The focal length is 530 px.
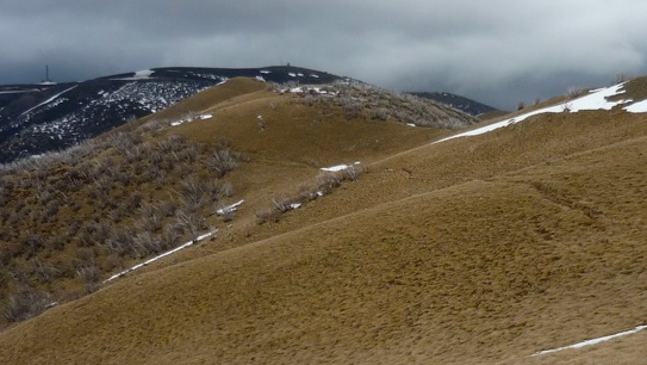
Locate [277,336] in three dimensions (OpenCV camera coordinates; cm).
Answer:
(-221, 779, 2653)

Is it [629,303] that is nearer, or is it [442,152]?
[629,303]

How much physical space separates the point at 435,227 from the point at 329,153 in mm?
40464

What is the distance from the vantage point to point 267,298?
30788 millimetres

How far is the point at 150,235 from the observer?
56.0 metres

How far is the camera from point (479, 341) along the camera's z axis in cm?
1973

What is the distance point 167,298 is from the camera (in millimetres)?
34546

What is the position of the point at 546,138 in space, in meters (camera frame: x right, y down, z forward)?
(20.47, -4.02, 46.13)

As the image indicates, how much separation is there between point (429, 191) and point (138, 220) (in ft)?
117

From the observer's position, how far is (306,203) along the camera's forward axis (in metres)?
49.4

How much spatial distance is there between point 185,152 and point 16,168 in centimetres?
2245

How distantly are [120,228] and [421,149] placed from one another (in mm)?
33488

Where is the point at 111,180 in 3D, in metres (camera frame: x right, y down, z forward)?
(-25.46, 0.16, 70.63)

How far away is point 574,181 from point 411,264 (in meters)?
13.1

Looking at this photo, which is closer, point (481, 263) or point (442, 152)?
point (481, 263)

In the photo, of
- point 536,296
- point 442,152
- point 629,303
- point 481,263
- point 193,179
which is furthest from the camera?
point 193,179

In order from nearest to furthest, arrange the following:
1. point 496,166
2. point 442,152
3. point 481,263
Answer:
point 481,263
point 496,166
point 442,152

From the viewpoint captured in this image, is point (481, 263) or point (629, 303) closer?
point (629, 303)

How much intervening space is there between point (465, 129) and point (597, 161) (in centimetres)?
3037

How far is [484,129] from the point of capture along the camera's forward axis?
184 ft

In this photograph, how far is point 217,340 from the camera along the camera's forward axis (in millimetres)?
28047

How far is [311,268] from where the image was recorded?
3243 cm

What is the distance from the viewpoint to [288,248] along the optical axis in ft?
119
